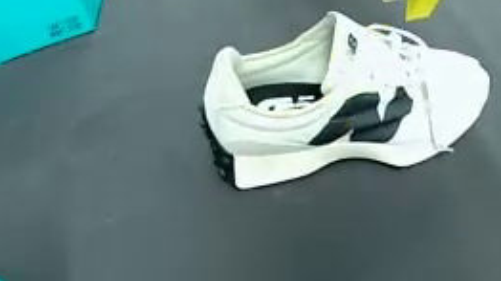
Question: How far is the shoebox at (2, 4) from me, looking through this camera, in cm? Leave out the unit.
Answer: 42.1

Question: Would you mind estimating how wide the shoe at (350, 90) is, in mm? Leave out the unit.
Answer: 132

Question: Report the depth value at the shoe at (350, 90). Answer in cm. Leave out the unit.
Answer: 31.5

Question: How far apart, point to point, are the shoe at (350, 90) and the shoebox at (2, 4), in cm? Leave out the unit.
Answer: 48.7

